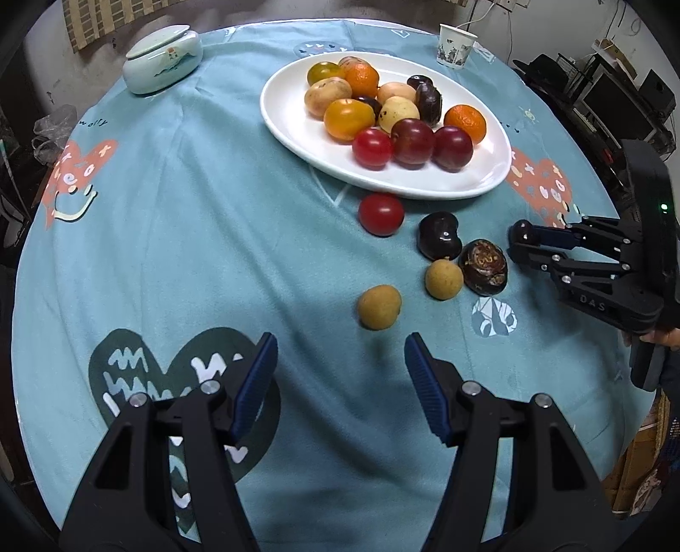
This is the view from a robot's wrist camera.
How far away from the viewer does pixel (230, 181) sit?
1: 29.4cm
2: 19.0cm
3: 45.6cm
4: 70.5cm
2: 19.0cm
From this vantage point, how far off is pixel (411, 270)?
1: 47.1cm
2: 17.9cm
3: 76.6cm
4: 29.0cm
2: 17.9cm
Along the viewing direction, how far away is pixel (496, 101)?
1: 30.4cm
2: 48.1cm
1: 30.4cm
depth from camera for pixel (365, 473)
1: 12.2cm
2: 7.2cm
1: 12.2cm
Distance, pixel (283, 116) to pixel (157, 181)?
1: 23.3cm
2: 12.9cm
2: 12.9cm
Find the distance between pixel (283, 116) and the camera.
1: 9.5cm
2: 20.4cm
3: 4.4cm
2: 20.4cm
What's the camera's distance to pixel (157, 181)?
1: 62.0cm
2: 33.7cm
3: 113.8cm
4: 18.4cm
4: 18.4cm
